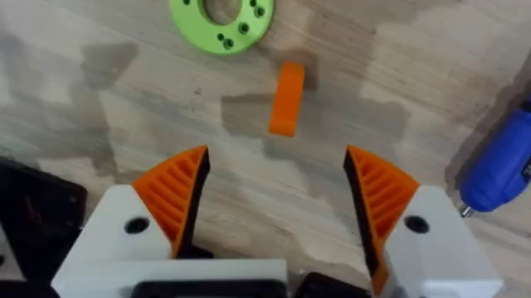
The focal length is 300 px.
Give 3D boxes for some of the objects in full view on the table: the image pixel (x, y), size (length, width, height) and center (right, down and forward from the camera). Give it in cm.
1. orange rectangular block: [285, 109], [4.3, 2.0, 8.8], [2.0, -4.9, 25.8] cm

